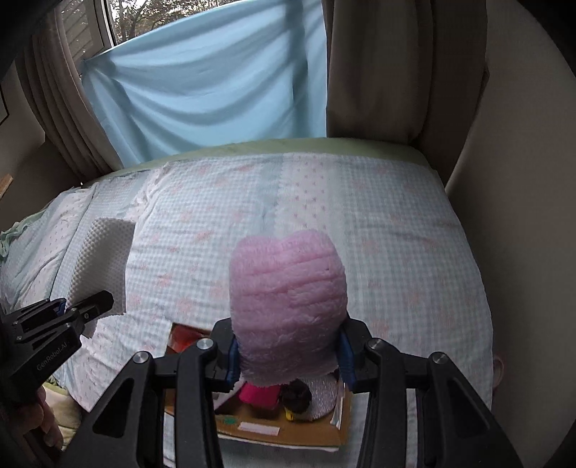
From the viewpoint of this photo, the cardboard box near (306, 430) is twenty-seven centimetres away.
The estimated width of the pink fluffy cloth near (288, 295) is five centimetres.
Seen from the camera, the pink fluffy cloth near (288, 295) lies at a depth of nine centimetres.
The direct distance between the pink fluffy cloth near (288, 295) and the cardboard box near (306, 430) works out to thirty-three centimetres.
